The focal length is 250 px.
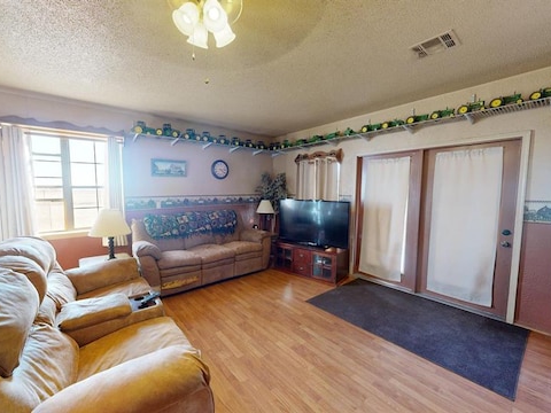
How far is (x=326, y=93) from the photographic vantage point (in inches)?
112

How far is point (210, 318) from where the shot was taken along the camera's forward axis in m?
2.52

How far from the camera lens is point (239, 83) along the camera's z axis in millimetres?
2475

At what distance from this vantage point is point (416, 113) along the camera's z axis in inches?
128

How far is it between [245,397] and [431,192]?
9.92 ft

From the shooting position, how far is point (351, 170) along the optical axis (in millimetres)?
3909

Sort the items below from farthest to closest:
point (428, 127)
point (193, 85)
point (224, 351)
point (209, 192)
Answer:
point (209, 192)
point (428, 127)
point (193, 85)
point (224, 351)

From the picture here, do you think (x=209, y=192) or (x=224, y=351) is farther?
(x=209, y=192)

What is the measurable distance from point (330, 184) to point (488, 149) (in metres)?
1.91

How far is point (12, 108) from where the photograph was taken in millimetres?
2406

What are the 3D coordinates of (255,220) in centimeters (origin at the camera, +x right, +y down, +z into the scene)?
(-44, 28, 474)

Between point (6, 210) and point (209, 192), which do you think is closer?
point (6, 210)

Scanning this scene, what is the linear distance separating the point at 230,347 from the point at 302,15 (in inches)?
97.7

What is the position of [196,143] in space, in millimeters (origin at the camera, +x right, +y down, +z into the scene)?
(-1343, -1035, 3952)

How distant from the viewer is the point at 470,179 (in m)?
2.98

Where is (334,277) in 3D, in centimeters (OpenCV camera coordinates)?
(79, 100, 359)

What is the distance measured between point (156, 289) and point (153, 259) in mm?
356

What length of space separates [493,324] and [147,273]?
146 inches

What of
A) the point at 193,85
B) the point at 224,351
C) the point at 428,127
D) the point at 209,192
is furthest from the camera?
the point at 209,192

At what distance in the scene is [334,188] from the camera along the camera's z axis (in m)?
4.11

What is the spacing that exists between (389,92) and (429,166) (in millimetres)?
1068

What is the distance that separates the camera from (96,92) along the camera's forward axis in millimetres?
2517
